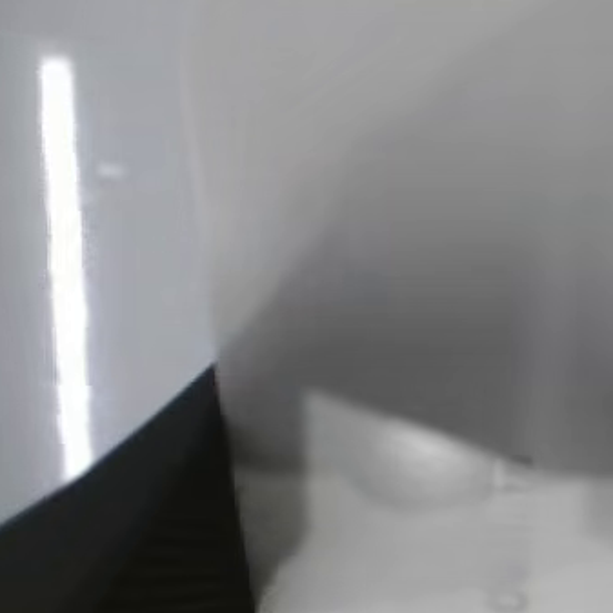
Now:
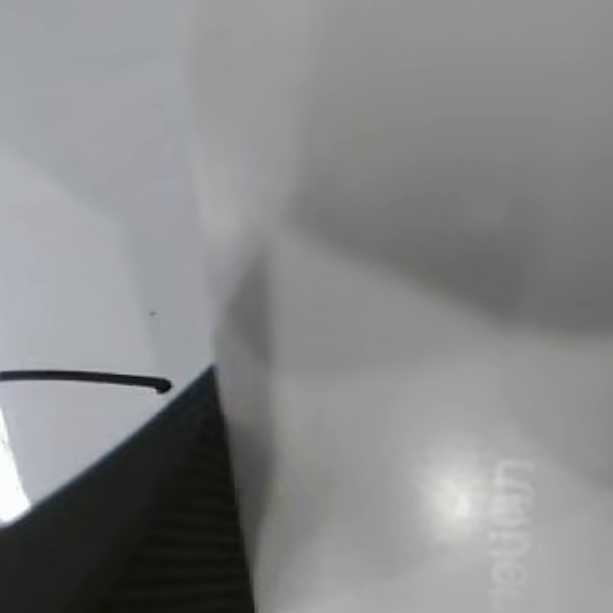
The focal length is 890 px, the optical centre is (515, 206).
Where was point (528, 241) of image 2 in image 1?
out of view
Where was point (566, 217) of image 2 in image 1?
out of view
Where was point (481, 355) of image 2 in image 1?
out of view
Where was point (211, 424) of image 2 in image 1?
on the gripper
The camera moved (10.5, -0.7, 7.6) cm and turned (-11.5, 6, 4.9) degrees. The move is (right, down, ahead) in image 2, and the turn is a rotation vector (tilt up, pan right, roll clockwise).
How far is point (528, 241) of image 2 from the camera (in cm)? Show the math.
Match in image 1: out of view, so can't triangulate
Depth ≈ 8.5 cm
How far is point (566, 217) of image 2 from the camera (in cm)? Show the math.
Match in image 1: out of view, so can't triangulate
Depth ≈ 8.4 cm
